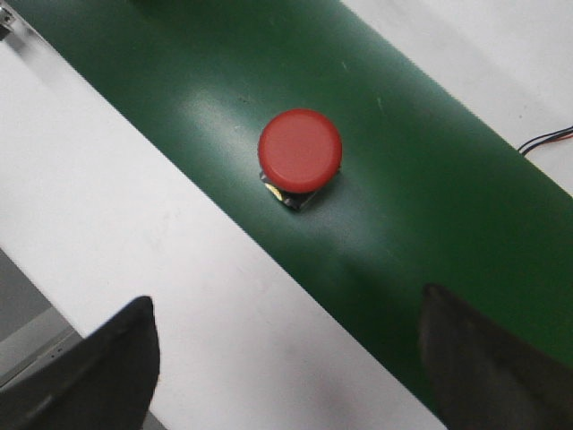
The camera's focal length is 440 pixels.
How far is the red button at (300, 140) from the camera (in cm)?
18.6
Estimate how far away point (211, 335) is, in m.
0.331
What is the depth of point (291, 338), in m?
0.328
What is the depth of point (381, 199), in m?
0.264
